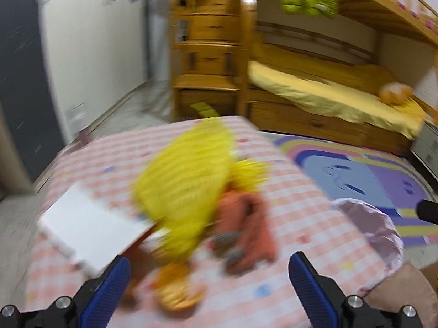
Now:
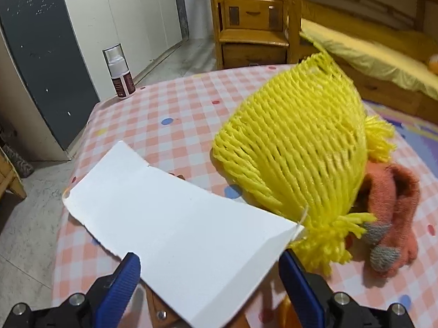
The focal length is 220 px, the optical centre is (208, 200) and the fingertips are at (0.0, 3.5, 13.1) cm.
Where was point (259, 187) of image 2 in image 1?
[155, 212]
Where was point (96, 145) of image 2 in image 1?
[60, 184]
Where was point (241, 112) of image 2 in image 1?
[152, 165]
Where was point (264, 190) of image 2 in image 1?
[157, 214]
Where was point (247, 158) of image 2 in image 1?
[150, 195]
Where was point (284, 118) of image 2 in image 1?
[173, 169]
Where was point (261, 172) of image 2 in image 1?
[157, 203]
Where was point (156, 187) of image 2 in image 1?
[95, 215]
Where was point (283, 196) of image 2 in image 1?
[165, 216]
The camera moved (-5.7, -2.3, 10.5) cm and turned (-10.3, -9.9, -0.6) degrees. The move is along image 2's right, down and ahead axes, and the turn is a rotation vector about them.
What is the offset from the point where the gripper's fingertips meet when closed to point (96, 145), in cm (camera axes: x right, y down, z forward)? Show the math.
In image 1: (60, 184)
Lens distortion: too large to triangulate
Depth ≈ 24.6 cm
Right of the camera ≈ -14.2 cm
Down from the camera ≈ -7.0 cm
Offset = (right, down, depth) - fingertips = (-14.2, -7.0, 24.6) - (0.0, 3.5, 13.1) = (-14.2, -10.5, 11.5) cm
Would the fingertips close on that exact spot? no
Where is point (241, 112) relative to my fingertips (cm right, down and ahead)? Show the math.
In image 1: (152, 165)
Lens distortion: too large to triangulate
Depth ≈ 19.1 cm
Right of the camera ≈ 3.1 cm
Down from the camera ≈ -8.2 cm
Offset = (right, down, depth) - fingertips = (3.1, -8.2, 19.1) - (0.0, 3.5, 13.1) = (3.1, -11.7, 6.0) cm
Would the fingertips close on that exact spot? no
